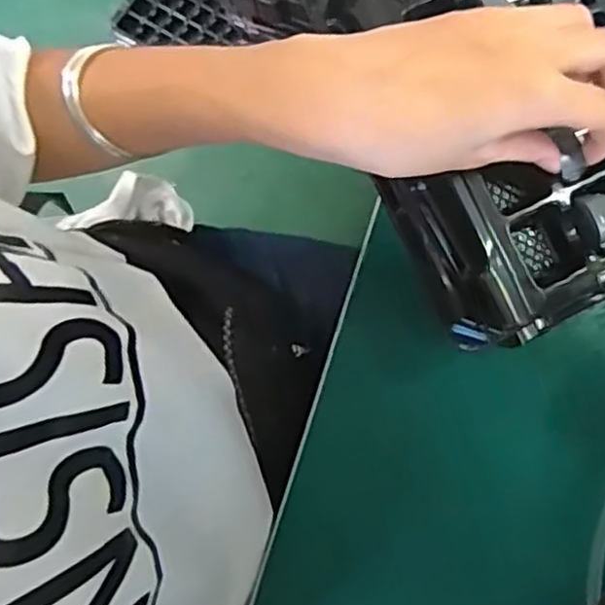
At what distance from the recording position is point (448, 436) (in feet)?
1.464

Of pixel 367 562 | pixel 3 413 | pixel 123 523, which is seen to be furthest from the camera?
pixel 367 562

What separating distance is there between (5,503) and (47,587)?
3.1cm

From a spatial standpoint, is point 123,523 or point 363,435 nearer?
point 123,523

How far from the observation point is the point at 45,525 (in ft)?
0.894

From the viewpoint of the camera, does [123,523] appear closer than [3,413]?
No

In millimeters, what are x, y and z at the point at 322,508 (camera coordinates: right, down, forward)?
(17, 124, 452)

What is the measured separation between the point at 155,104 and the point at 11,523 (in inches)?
6.35

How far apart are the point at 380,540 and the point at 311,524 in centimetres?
4.3

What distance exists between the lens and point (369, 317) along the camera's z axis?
46.1 centimetres

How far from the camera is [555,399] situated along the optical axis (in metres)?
0.427

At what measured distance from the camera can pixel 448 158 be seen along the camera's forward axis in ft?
0.882

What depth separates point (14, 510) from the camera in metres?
0.265

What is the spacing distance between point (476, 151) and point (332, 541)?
27.3 centimetres

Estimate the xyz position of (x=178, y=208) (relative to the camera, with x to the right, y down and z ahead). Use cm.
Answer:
(-9.5, -7.9, 60.0)

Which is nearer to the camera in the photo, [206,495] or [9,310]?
[9,310]

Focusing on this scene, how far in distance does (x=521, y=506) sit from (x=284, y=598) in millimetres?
147

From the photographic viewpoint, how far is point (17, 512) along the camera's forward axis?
0.265m

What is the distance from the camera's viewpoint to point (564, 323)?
0.430m

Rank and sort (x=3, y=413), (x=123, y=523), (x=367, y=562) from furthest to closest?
(x=367, y=562) → (x=123, y=523) → (x=3, y=413)

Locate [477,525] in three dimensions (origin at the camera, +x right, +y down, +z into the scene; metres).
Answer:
(0.108, 0.133, 0.425)

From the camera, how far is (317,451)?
1.512ft
